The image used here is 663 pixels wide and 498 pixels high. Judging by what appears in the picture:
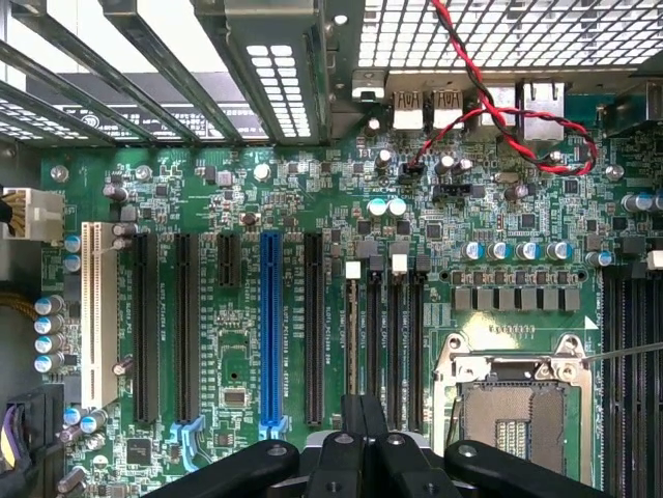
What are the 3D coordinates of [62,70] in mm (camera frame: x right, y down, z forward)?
(-137, -94, 206)

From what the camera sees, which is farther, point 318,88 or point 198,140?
point 198,140

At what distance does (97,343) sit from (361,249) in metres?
0.130

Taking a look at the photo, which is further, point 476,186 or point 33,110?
point 476,186

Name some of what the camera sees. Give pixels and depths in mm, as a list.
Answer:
- board (260, 208): 202 mm
- socket (515, 398): 198 mm

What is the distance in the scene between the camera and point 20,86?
19.2 cm

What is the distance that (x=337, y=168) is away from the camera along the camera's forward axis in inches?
7.92

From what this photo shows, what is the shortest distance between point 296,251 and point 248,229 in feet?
0.087

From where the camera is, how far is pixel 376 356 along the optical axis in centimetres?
19.5

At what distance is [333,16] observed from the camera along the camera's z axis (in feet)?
0.414

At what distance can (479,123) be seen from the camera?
0.175m

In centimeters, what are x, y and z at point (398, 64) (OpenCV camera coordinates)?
(2.7, -7.4, 15.9)

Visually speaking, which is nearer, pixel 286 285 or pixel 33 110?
pixel 33 110

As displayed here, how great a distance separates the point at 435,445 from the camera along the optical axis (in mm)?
198

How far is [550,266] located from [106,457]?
24.0cm

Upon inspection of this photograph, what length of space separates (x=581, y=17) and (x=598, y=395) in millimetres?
169

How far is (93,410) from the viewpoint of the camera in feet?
0.662

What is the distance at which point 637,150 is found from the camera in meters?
0.199
